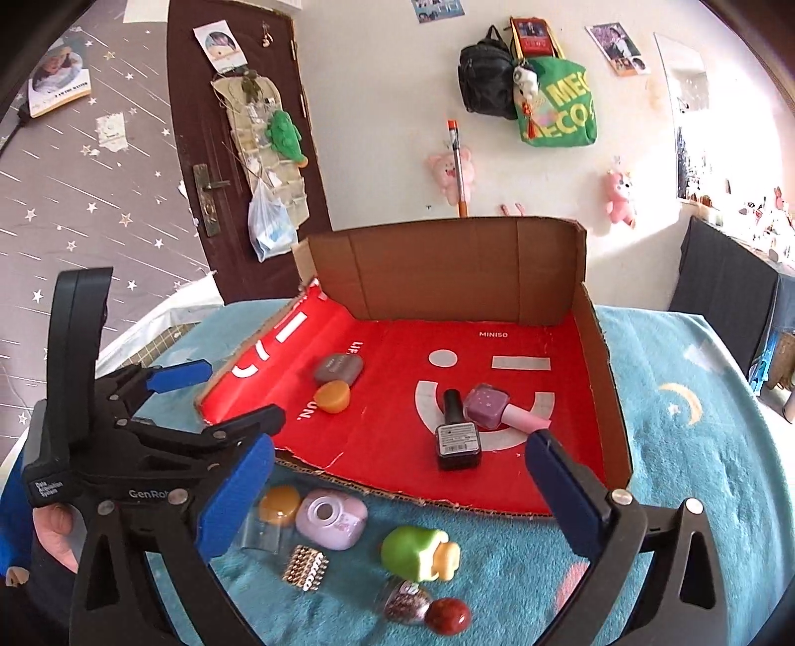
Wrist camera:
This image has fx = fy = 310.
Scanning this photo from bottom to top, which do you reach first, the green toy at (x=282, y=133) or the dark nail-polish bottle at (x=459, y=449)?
the dark nail-polish bottle
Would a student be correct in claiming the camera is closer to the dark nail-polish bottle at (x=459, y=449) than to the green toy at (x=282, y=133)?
yes
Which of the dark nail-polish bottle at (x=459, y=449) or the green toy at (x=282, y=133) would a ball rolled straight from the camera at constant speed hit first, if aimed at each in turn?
the dark nail-polish bottle
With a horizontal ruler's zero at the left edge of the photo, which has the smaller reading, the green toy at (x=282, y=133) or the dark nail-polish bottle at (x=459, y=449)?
the green toy
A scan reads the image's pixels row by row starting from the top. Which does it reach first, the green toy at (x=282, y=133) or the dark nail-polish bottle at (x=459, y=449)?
the green toy
